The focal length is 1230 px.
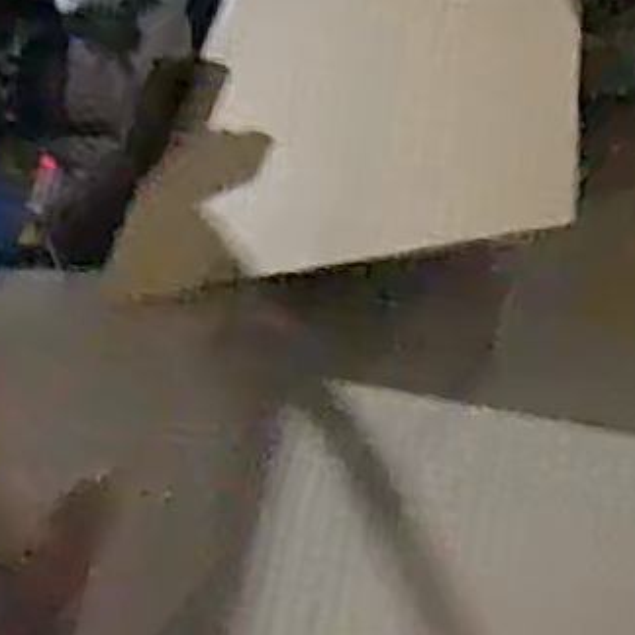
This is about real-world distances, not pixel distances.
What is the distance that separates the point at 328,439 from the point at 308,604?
0.253ft

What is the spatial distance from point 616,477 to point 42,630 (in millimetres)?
233

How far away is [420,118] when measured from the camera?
633 mm

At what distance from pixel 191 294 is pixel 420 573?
0.604ft

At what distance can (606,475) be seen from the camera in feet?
1.619

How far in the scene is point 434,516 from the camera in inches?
19.06

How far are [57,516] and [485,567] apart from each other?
0.164 metres

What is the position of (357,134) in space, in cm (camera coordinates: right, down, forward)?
(2.1, -9.4, 63.4)

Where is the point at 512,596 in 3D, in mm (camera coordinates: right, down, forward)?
(73, 104, 456)

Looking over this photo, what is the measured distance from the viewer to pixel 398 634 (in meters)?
0.450

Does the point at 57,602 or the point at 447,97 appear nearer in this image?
the point at 57,602

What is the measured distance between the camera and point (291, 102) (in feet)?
2.172

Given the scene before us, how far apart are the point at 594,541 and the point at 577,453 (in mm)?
43

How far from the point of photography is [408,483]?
1.626 ft

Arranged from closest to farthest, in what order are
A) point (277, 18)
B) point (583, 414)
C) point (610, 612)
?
point (610, 612)
point (583, 414)
point (277, 18)

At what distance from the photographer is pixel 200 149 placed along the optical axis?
0.643m

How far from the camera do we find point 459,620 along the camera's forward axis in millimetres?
450

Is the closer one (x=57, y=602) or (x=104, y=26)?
(x=57, y=602)

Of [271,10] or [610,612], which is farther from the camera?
[271,10]

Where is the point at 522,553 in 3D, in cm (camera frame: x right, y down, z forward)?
(7.9, 9.1, 47.0)

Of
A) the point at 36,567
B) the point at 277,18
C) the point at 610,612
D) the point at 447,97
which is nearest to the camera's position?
the point at 36,567

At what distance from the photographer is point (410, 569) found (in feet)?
1.538

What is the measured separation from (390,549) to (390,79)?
0.286m
